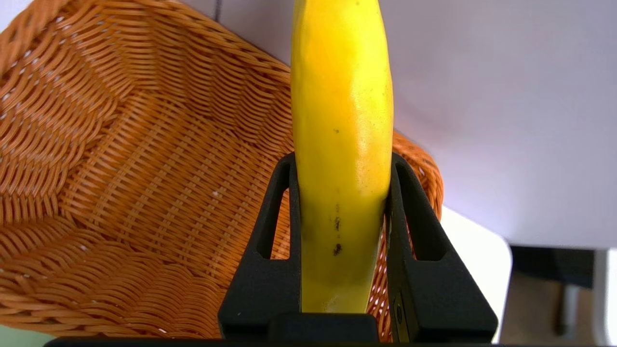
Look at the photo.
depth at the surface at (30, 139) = 7.5 inches
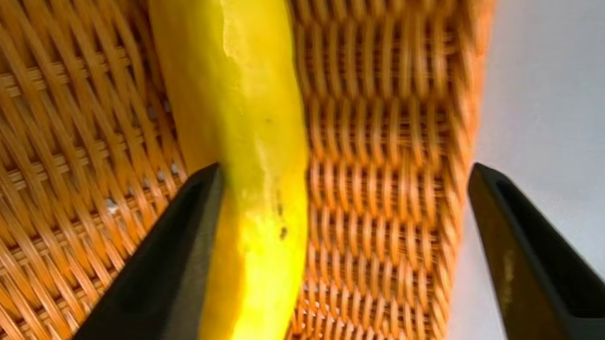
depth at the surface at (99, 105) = 4.9 inches
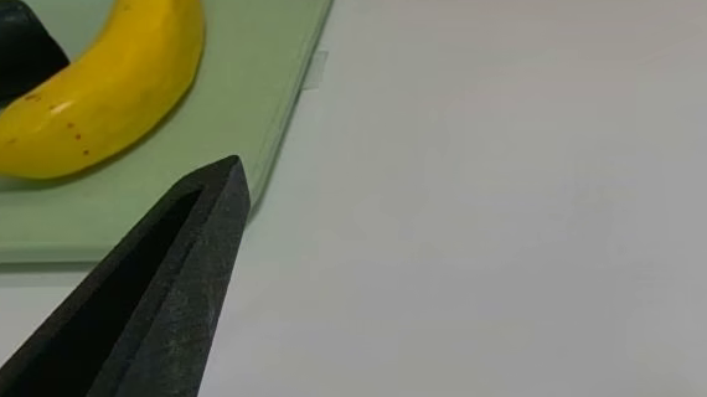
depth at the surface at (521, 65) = 13.3 inches
